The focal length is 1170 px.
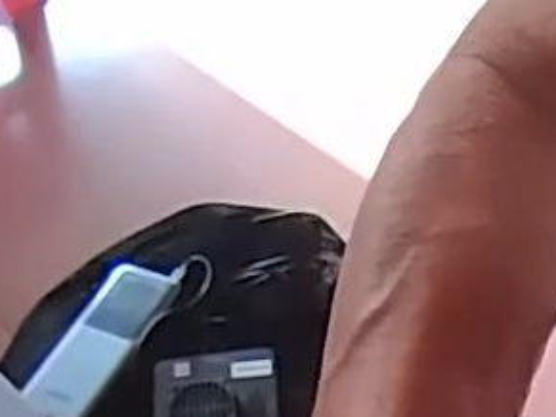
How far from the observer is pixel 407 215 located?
0.304m

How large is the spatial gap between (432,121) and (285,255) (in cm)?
48.2

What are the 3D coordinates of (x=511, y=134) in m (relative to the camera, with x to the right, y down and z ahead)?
(0.063, -0.020, 0.314)

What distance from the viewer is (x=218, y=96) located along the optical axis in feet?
5.031

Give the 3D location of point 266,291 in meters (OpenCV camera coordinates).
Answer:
(-0.007, 0.055, 0.783)

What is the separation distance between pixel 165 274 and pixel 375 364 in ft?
1.871

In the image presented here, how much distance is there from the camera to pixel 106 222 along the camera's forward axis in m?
1.639

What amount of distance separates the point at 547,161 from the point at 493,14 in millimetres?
53

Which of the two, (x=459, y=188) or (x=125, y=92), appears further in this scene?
(x=125, y=92)

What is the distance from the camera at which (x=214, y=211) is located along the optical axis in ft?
2.788

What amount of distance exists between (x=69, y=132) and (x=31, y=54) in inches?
7.27

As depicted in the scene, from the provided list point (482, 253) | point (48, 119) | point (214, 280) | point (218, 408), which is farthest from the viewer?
point (48, 119)

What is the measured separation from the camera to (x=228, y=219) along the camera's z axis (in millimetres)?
836

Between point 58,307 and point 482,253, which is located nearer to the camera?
point 482,253

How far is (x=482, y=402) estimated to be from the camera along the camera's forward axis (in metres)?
0.289

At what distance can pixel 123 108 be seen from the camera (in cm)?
152.5

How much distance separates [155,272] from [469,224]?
1.823 ft

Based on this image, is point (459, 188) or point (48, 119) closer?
point (459, 188)

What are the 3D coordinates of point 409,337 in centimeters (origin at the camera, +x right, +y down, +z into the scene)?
(3.2, 3.1, 28.0)

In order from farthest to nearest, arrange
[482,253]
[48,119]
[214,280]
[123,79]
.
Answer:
[48,119], [123,79], [214,280], [482,253]

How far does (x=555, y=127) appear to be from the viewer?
0.311 m

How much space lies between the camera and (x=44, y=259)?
168.0 centimetres
